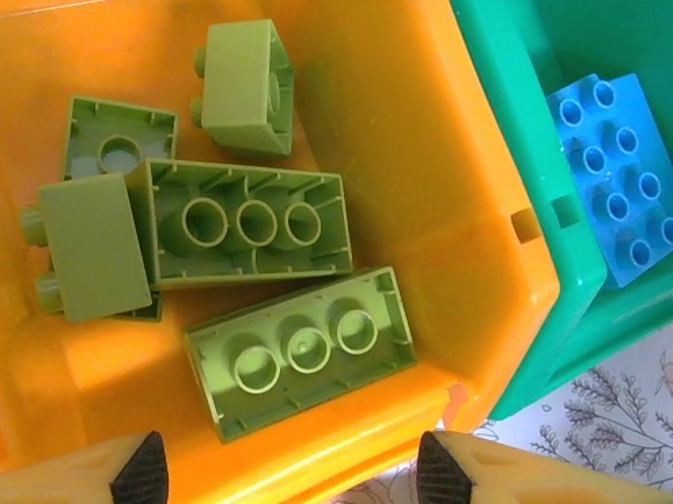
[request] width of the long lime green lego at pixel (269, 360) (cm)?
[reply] 3 cm.
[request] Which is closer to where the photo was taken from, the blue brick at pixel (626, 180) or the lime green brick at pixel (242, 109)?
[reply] The lime green brick.
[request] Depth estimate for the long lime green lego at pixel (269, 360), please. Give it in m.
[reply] 0.15 m.
